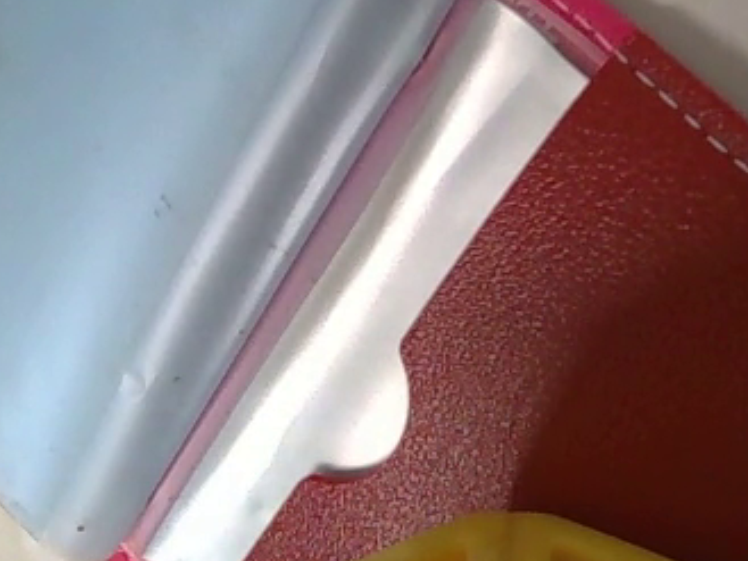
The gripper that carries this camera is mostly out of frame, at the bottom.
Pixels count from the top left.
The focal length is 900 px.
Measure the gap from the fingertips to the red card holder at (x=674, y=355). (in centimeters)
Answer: 2.9 centimeters.
